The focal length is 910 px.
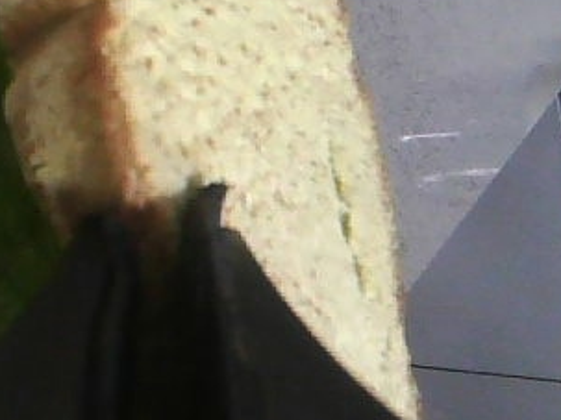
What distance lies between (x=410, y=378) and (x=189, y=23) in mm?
90

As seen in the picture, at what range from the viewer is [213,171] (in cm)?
13.6

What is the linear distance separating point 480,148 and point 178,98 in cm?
40.6

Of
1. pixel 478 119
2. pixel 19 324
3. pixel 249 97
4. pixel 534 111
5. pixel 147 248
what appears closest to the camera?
pixel 19 324

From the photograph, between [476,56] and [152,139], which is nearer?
[152,139]

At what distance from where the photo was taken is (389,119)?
0.403m

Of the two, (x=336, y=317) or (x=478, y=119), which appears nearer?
(x=336, y=317)

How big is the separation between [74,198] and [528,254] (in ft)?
3.240

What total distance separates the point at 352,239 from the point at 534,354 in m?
0.973

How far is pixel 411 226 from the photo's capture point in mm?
420

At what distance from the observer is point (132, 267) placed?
0.111m

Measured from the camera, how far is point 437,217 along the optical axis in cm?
45.3

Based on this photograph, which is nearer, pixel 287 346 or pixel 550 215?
pixel 287 346

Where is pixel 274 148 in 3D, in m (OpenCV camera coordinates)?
(-0.001, -0.010, 0.158)

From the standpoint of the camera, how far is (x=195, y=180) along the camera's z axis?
130 millimetres

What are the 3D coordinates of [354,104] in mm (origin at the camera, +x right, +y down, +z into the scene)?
(16, -23, 198)

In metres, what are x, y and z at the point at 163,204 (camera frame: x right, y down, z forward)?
(-0.015, -0.001, 0.120)

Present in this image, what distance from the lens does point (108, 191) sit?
0.383ft

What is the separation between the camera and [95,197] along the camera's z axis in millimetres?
117

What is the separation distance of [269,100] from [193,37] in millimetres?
25

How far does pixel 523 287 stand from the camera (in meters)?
1.077

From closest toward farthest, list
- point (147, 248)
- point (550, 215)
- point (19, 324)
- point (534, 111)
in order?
1. point (19, 324)
2. point (147, 248)
3. point (534, 111)
4. point (550, 215)

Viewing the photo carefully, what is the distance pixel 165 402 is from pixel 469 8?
0.438m
